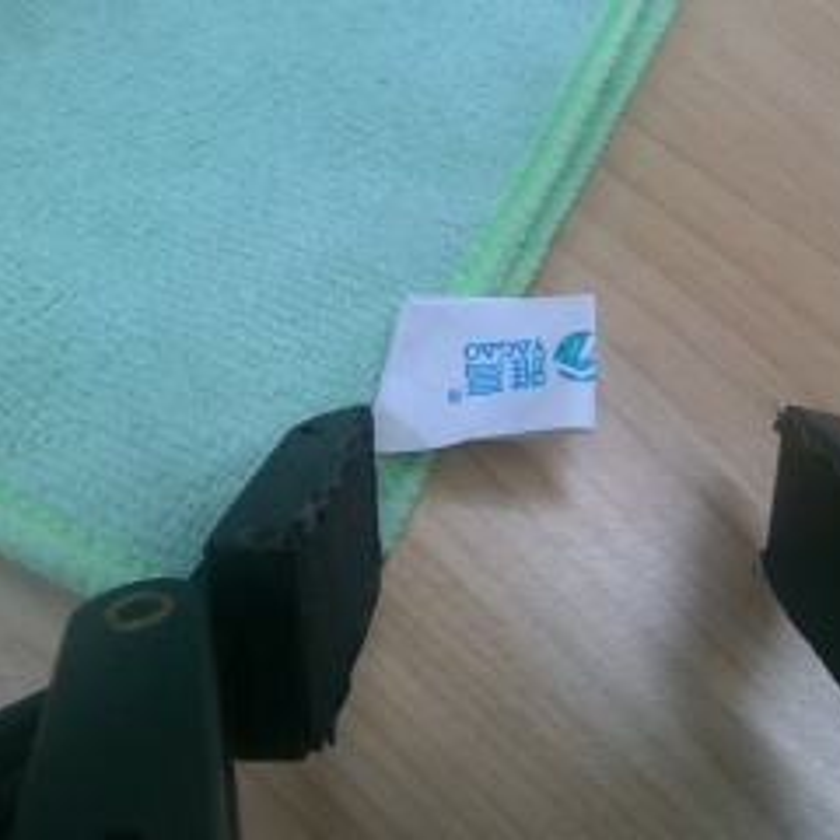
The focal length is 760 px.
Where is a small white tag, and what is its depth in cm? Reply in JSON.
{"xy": [491, 362], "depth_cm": 9.5}
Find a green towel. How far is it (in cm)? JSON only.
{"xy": [120, 201], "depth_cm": 12.7}
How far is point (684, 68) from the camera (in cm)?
14.8
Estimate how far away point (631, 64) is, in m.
0.144
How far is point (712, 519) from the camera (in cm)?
11.4
